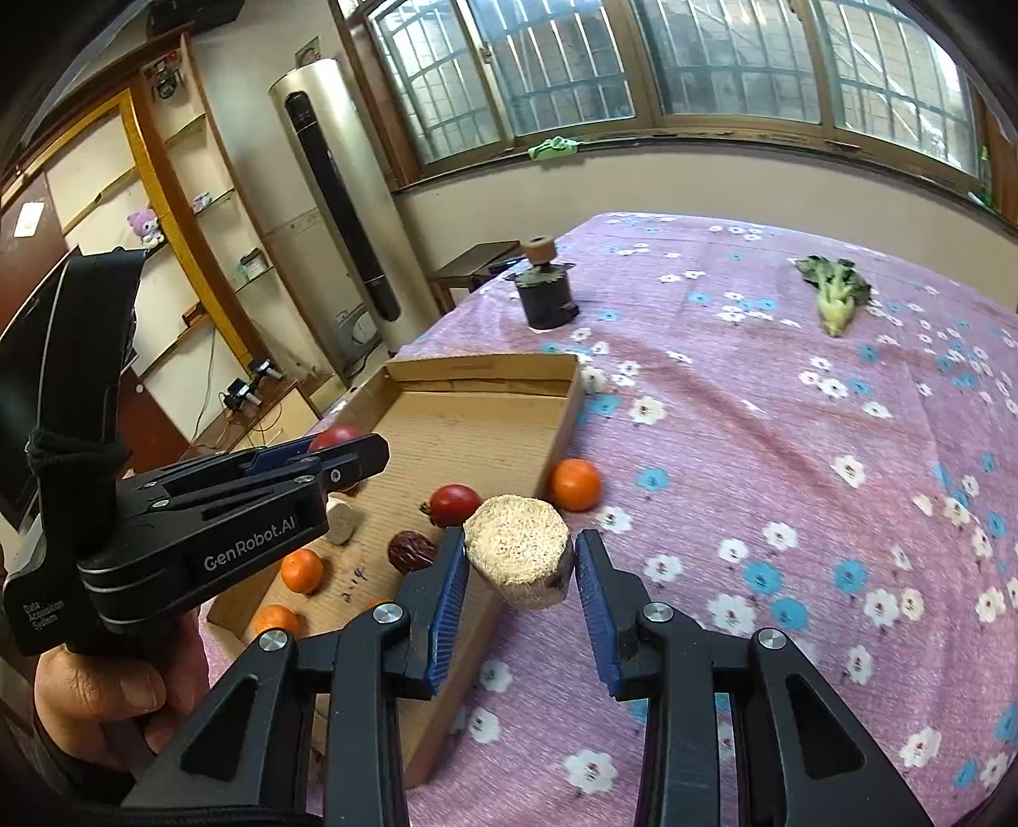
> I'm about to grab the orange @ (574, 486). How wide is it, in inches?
1.2 inches, roughly.
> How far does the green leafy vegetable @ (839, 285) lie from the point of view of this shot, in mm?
Maybe 295 millimetres.
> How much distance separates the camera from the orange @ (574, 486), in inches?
I'd estimate 9.0 inches.
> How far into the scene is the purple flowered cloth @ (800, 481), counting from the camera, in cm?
20.1 centimetres or so.
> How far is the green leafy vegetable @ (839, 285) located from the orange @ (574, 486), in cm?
Best guess: 37.6 centimetres.
